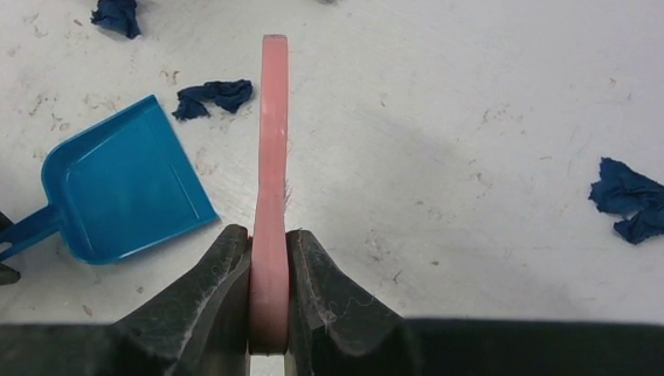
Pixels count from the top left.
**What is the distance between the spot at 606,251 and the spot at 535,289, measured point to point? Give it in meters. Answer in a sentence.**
Going straight from the spot at 606,251 to the spot at 535,289 covers 0.055 m.

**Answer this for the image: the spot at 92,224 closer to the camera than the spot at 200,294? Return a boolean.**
False

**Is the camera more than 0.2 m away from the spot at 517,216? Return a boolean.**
True

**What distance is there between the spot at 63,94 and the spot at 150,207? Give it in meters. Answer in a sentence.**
Between the spot at 63,94 and the spot at 150,207, the distance is 0.150 m.

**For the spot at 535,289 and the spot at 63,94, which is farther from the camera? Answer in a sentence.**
From the camera's viewpoint, the farther of the spot at 535,289 and the spot at 63,94 is the spot at 63,94.

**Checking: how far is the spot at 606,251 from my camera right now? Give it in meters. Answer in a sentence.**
Along the camera's viewing axis, the spot at 606,251 is 0.366 m out.

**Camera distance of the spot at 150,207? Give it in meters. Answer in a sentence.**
The spot at 150,207 lies at roughly 0.398 m from the camera.

